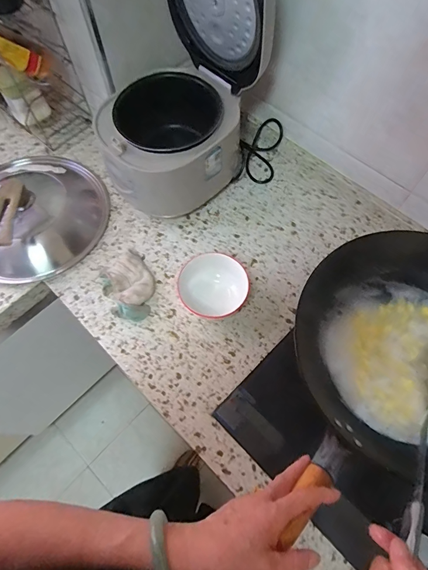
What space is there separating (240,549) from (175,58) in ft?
2.975

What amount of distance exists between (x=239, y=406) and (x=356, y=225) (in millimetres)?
454

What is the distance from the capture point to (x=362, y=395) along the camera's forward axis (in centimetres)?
51.0

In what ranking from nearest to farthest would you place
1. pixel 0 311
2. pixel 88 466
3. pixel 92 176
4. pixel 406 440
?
1. pixel 406 440
2. pixel 0 311
3. pixel 92 176
4. pixel 88 466

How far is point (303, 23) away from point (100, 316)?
63.4cm

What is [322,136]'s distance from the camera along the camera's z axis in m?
0.733

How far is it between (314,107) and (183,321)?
503 millimetres

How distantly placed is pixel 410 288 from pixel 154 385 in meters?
0.466

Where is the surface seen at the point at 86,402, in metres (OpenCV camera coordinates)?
(-0.482, 0.444, 1.320)

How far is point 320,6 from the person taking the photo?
56.4 cm

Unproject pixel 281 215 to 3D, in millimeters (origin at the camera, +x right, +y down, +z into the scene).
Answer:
(147, -152, 762)

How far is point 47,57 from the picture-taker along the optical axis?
692mm

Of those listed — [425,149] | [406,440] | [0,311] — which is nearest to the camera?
[406,440]

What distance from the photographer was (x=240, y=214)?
765 mm

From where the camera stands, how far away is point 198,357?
63.4 cm

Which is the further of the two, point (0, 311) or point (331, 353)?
point (0, 311)

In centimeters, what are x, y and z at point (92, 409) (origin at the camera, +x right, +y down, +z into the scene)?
(-46.1, 46.9, 132.1)

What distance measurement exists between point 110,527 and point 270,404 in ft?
1.075

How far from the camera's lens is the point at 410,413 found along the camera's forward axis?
49.2 centimetres

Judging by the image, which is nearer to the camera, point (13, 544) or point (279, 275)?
point (13, 544)

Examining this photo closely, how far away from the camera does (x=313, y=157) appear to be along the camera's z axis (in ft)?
2.528

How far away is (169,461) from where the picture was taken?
1272 mm

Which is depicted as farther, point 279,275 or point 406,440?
point 279,275
